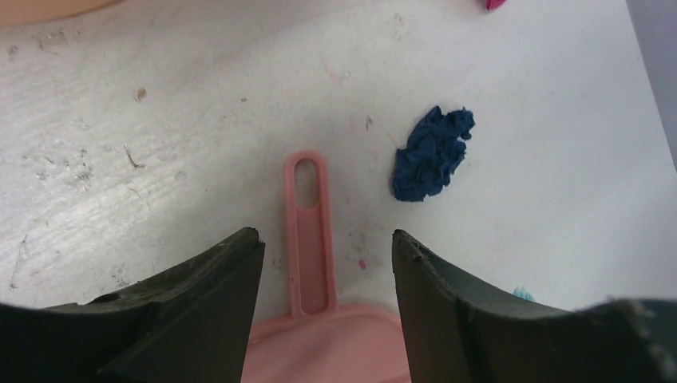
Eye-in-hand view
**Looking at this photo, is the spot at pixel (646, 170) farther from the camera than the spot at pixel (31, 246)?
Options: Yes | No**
Yes

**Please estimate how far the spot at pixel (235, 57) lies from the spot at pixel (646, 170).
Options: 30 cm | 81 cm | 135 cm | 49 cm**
30 cm

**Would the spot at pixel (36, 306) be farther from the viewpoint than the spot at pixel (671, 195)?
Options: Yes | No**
No

